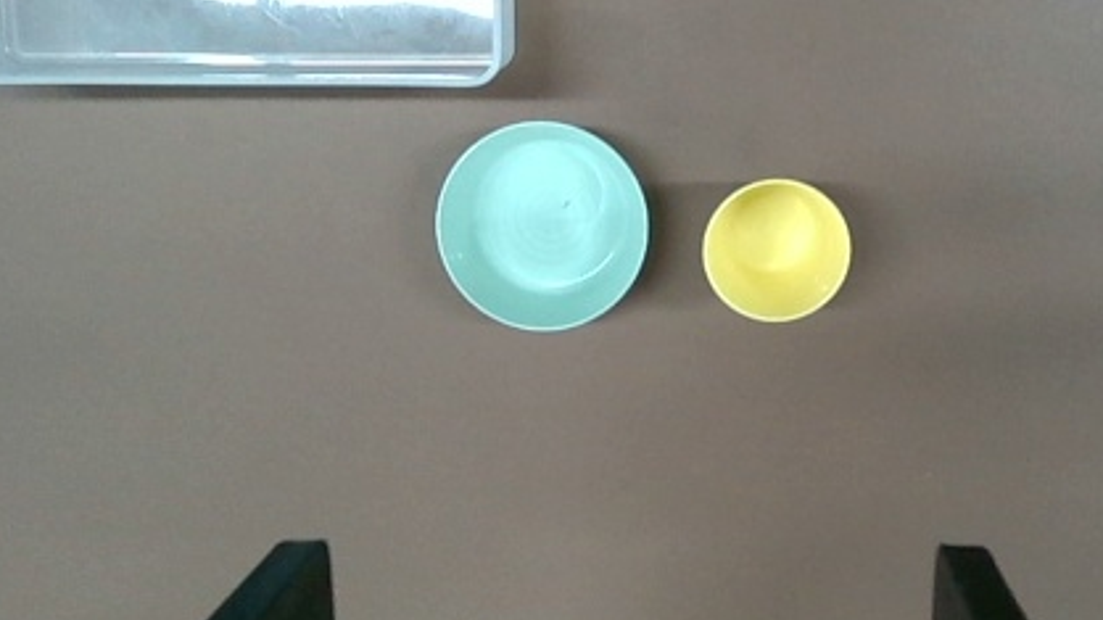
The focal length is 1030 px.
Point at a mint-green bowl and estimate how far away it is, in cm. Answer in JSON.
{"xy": [539, 209], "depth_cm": 61.7}
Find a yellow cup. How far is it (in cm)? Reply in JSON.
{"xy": [779, 246], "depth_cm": 61.2}
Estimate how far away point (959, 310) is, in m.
0.629
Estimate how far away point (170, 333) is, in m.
0.624
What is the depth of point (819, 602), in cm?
65.5
